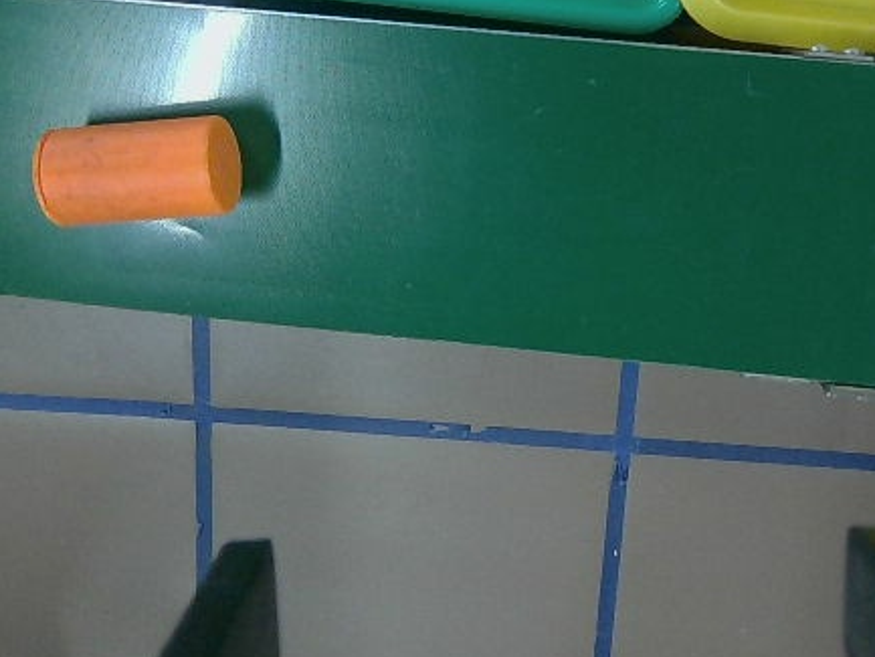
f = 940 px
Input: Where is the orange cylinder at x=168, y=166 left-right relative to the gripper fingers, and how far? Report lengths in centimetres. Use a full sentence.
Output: The side-to-side move that centers the gripper on the orange cylinder at x=168, y=166 is 15.4 cm left.
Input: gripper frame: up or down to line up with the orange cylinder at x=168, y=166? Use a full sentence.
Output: In the end effector's frame, the vertical direction toward the orange cylinder at x=168, y=166 is up.
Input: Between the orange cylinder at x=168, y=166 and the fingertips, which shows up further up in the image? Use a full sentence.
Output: In the image, the orange cylinder at x=168, y=166 appears further up.
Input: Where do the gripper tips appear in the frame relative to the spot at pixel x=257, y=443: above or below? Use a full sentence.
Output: The gripper tips appear below the spot at pixel x=257, y=443 in the frame.
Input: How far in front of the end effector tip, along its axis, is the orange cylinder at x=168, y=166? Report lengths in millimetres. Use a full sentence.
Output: The gripper's remaining advance to be level with the orange cylinder at x=168, y=166 is 266 mm.
